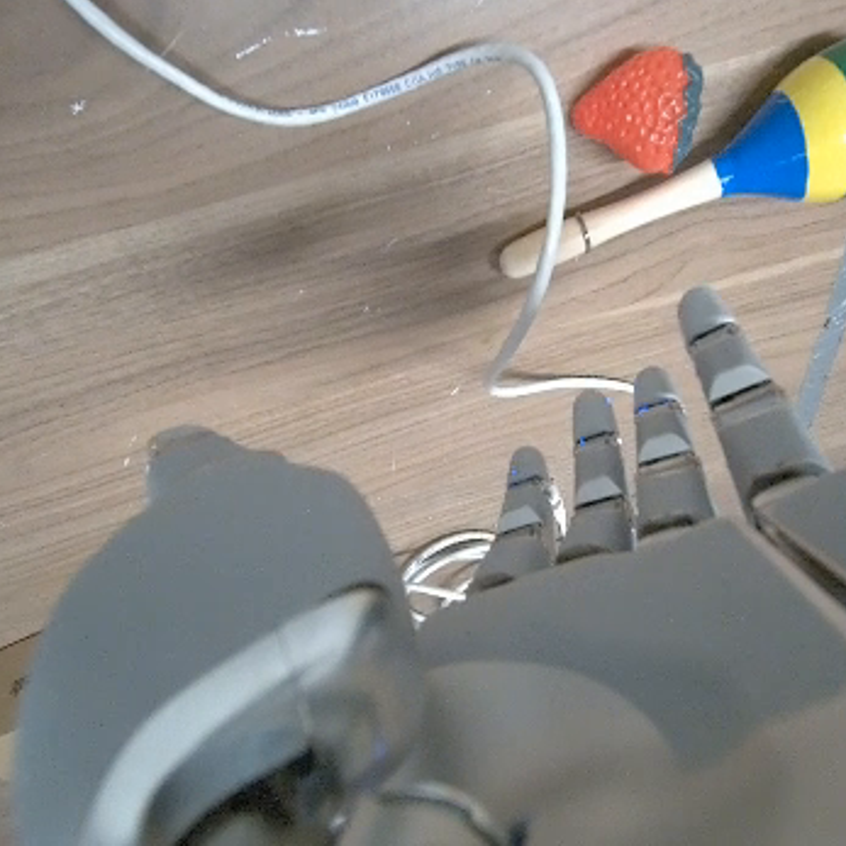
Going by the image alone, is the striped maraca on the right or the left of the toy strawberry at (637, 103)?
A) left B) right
B
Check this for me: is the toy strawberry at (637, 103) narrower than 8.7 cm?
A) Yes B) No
A
